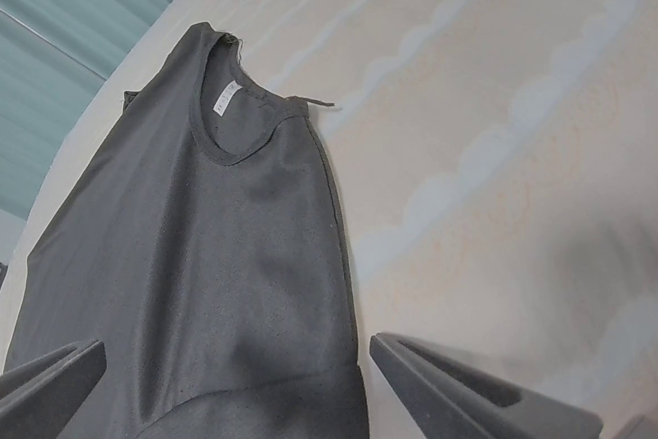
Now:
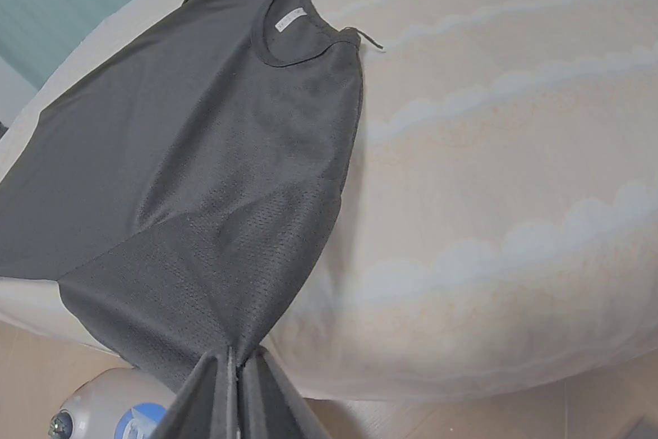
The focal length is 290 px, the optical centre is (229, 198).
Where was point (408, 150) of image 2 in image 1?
[442, 265]
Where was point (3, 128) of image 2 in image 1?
[4, 268]
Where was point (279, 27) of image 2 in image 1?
[218, 110]
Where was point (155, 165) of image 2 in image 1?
[141, 337]
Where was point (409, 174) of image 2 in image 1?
[456, 304]
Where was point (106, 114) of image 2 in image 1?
[82, 262]
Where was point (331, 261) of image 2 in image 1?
out of view
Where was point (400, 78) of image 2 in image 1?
[391, 149]
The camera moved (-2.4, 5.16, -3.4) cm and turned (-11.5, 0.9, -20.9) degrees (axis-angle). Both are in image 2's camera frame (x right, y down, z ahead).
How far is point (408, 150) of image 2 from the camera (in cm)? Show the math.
In image 1: (442, 265)
Lens distortion: too large to triangulate
Depth by eye ≈ 12.3 cm
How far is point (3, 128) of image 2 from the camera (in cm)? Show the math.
In image 1: (4, 268)
Lens distortion: too large to triangulate
Depth by eye ≈ 198.8 cm
